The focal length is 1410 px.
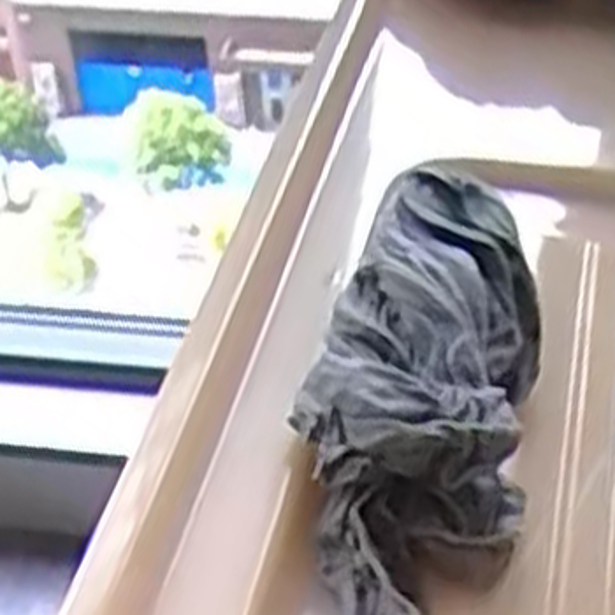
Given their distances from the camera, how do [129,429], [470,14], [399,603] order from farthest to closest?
[129,429], [470,14], [399,603]

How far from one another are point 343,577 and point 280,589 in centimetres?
2.4

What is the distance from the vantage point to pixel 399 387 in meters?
0.430

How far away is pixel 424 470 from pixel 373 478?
0.89 inches

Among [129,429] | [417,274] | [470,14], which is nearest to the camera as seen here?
[417,274]

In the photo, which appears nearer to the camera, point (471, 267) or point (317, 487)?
point (317, 487)

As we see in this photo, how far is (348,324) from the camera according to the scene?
462 millimetres

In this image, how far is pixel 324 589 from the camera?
42.9 cm

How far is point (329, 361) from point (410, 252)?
0.193 ft

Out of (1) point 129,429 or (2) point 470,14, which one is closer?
(2) point 470,14

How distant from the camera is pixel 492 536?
0.419 m

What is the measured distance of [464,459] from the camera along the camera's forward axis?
42.5cm

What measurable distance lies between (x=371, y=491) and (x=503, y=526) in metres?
0.043

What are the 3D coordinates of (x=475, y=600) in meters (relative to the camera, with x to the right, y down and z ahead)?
(0.050, 0.087, 0.414)

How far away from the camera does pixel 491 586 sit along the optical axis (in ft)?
1.358

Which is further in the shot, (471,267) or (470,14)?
(470,14)

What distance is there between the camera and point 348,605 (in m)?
0.420

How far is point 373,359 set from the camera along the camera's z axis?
1.473 ft

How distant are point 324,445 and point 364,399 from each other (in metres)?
0.019

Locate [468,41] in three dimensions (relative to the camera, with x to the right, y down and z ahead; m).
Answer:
(0.086, -0.142, 0.764)

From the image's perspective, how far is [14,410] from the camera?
1.582 metres

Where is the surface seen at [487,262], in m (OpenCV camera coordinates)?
(0.062, -0.016, 0.489)
